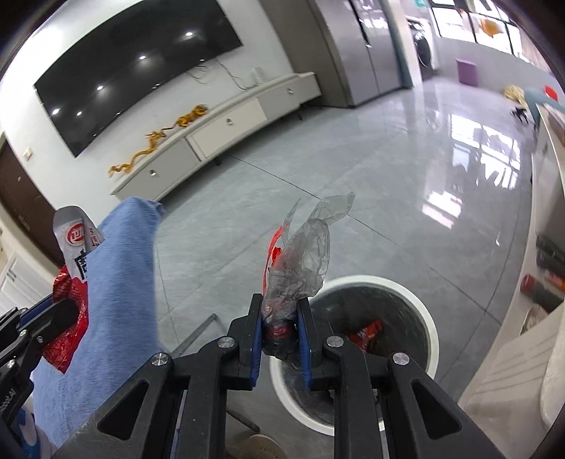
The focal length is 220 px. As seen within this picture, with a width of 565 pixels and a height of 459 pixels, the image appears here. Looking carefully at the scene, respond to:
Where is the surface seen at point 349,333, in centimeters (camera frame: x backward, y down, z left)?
(-41.5, 18.5, -14.8)

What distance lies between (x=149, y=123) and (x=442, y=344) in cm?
195.3

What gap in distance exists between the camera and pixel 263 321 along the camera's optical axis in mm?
100

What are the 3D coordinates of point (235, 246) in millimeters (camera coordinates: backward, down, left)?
(-871, 3, 177)

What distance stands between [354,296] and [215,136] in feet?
4.59

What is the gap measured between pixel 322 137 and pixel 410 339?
1.27 metres

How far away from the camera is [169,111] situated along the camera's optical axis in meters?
1.23

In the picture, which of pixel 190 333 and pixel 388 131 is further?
pixel 388 131

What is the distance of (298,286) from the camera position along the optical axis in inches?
4.15

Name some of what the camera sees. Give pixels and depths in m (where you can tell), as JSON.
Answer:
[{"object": "crumpled clear plastic wrapper", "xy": [304, 261]}, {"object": "red wrapper", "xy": [367, 334], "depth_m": 0.372}, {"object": "bin", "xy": [432, 338], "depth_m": 0.217}]

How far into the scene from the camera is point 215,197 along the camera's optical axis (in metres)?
1.21

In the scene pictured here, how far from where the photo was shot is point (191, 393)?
51 millimetres

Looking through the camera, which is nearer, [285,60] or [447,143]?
[447,143]

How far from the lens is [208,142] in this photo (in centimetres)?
131.1

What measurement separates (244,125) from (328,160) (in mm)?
736

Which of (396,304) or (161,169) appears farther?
(161,169)

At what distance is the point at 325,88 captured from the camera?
1.43 meters

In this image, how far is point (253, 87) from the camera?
1.45 meters
